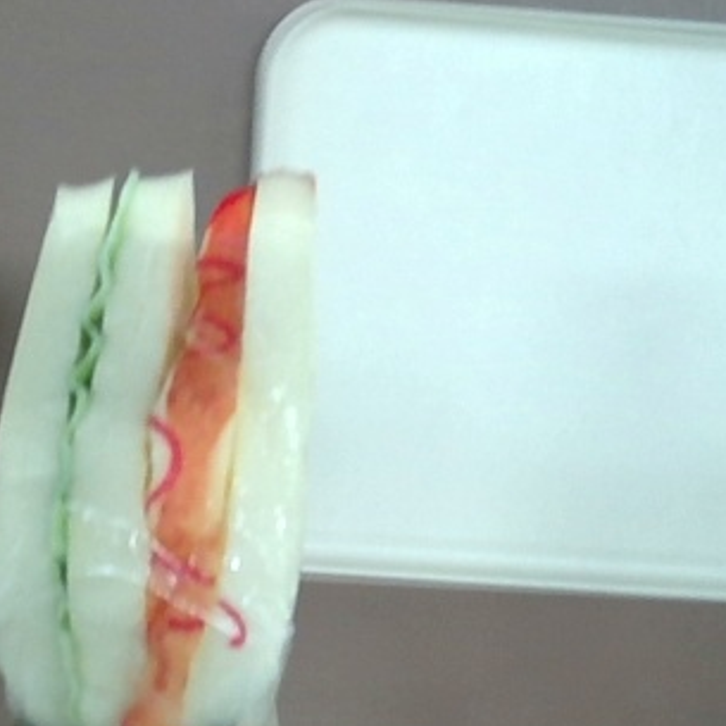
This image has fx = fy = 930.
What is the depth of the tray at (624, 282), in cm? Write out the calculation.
Actual size ≈ 26.7 cm
Edges: (611, 592), (649, 22)
Size in pixels = √((649 − 611)² + (592 − 22)²) = 571 px
Distance = focal length × actual size / size in pixels = 930 × 26.7 / 571 = 43.5 cm
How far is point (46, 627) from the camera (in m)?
0.116
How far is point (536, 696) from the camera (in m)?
0.476
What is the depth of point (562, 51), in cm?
39.9
